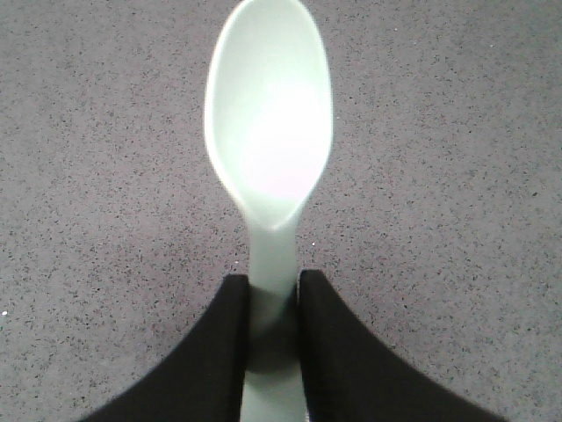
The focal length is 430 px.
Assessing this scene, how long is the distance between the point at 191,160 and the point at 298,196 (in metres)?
0.352

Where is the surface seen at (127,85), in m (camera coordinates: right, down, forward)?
(-0.159, -0.117, 0.480)

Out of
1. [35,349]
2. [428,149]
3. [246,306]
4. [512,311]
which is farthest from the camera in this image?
[428,149]

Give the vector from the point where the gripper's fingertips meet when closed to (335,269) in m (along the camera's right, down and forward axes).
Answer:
(0.059, 0.043, 0.287)

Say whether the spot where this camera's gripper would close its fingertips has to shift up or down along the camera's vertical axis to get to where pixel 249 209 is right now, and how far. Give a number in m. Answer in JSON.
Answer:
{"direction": "up", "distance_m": 0.025}

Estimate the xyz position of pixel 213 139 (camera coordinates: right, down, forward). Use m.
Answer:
(-0.014, -0.013, 0.105)

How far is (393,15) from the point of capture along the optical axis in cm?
53.5

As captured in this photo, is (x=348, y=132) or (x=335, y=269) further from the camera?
(x=348, y=132)

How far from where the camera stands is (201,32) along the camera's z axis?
514 millimetres

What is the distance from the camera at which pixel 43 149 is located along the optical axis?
445 mm

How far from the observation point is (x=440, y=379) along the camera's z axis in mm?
374

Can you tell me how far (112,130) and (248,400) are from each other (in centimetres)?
40.0

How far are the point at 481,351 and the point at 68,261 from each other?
377mm

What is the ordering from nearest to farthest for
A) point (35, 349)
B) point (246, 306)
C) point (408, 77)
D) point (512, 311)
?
point (246, 306), point (35, 349), point (512, 311), point (408, 77)

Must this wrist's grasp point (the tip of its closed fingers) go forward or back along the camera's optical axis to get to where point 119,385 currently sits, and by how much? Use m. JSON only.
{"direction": "forward", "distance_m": 0.242}

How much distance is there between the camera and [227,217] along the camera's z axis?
1.389ft

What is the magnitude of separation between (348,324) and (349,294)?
1.058 feet

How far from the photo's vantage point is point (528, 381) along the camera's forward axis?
375mm

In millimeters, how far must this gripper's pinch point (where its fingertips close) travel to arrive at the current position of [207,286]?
288

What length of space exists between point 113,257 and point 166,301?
66 mm

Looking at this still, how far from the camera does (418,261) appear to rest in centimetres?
41.3

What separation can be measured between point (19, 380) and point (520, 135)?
53.3 cm

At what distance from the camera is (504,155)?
0.462 metres

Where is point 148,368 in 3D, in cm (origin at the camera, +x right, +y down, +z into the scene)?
(-10.4, 14.9, 36.8)

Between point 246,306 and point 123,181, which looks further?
point 123,181

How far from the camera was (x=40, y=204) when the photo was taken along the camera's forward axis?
0.422 metres

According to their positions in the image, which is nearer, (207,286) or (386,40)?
(207,286)
